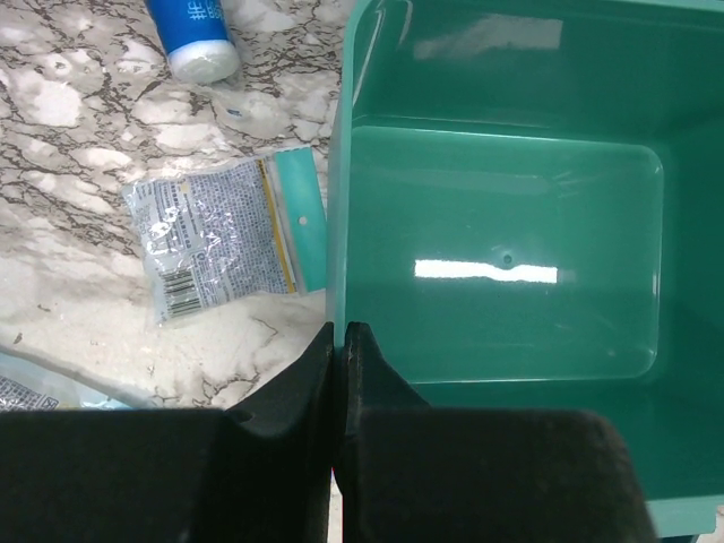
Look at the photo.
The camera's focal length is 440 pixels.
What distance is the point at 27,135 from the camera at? Around 20.9 centimeters.
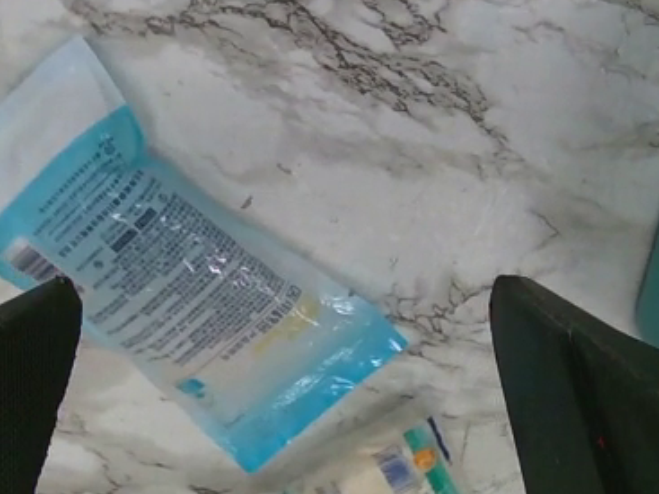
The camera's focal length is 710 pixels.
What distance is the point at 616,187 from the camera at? Around 28.7 centimeters.
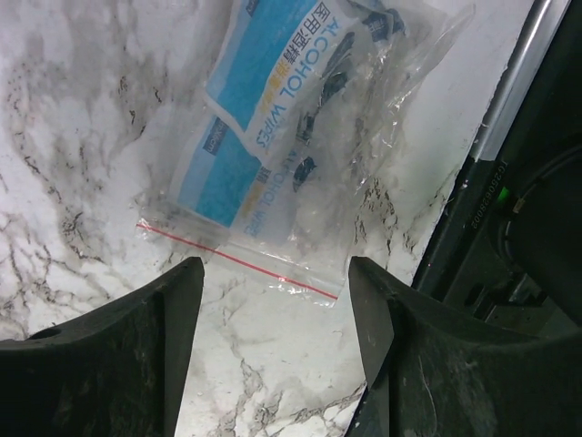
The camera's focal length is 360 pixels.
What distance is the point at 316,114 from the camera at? Around 12.8 centimeters.
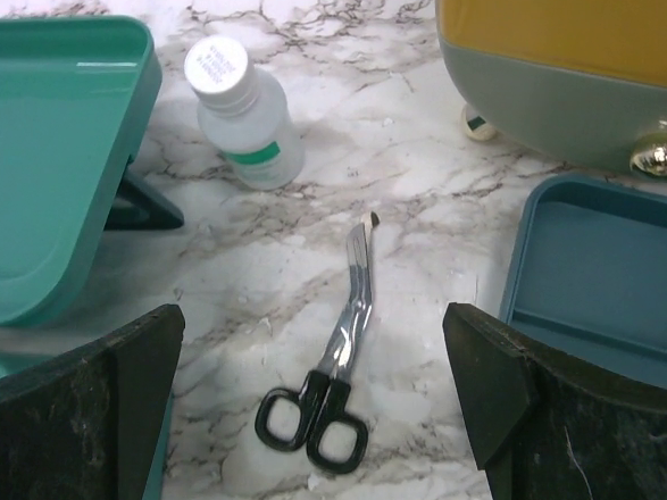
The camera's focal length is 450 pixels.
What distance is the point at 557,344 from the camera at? Around 24.2 centimeters.
